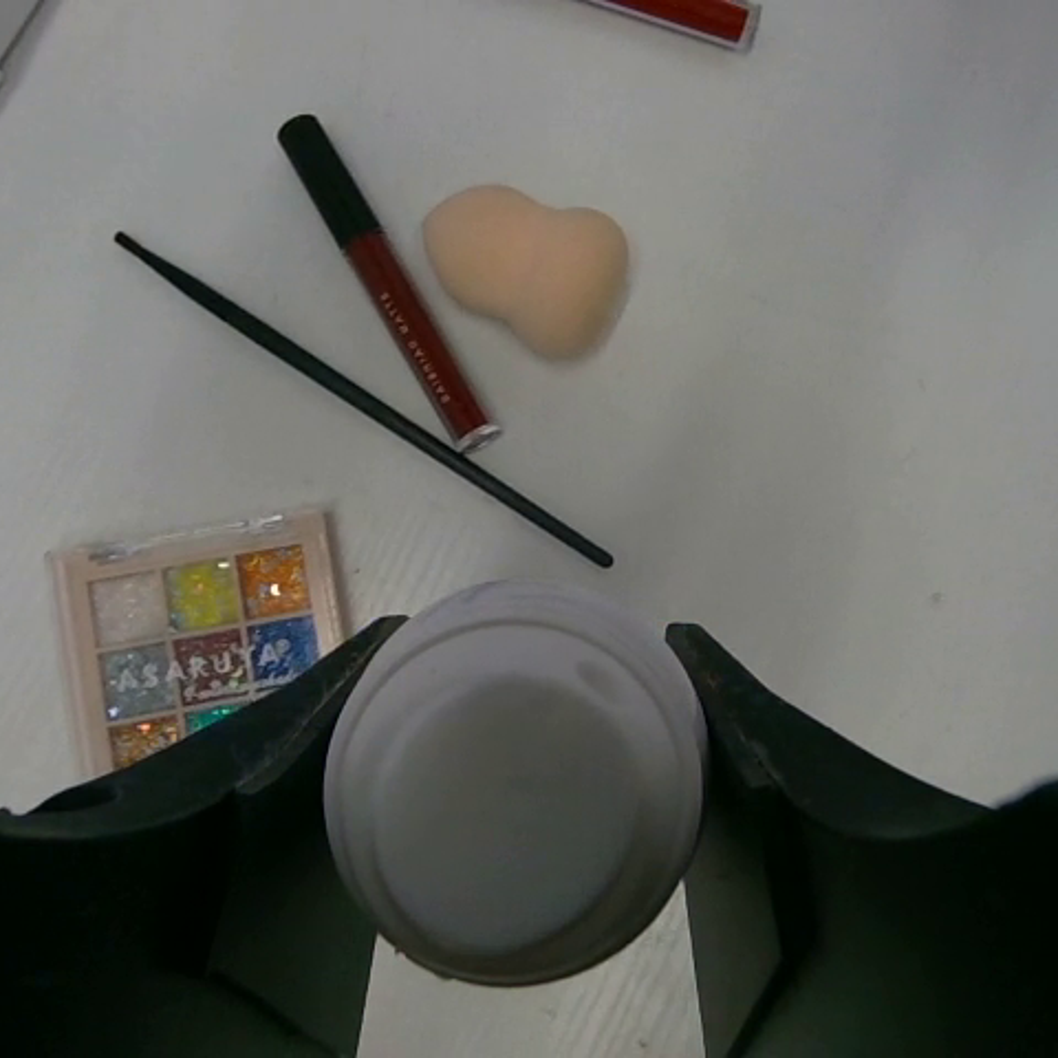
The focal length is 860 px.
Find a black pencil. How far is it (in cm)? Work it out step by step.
Location: (276, 342)
Edges: (115, 236), (609, 565)
Size in pixels = √((609 − 115)² + (565 − 236)²) = 594 px
Actual size ≈ 16.2 cm
Depth = focal length × actual size / size in pixels = 860 × 16.2 / 594 = 23.5 cm
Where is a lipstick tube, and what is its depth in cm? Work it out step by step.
Location: (333, 192)
Edges: (291, 119), (483, 446)
Size in pixels = √((483 − 291)² + (446 − 119)²) = 379 px
Actual size ≈ 10.3 cm
Depth = focal length × actual size / size in pixels = 860 × 10.3 / 379 = 23.4 cm
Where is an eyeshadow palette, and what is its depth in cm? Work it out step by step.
Location: (188, 627)
Edges: (68, 664), (339, 619)
Size in pixels = √((339 − 68)² + (664 − 619)²) = 275 px
Actual size ≈ 7.1 cm
Depth = focal length × actual size / size in pixels = 860 × 7.1 / 275 = 22.2 cm
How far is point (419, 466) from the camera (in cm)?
23.7
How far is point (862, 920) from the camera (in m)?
0.05
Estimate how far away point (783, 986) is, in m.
0.07
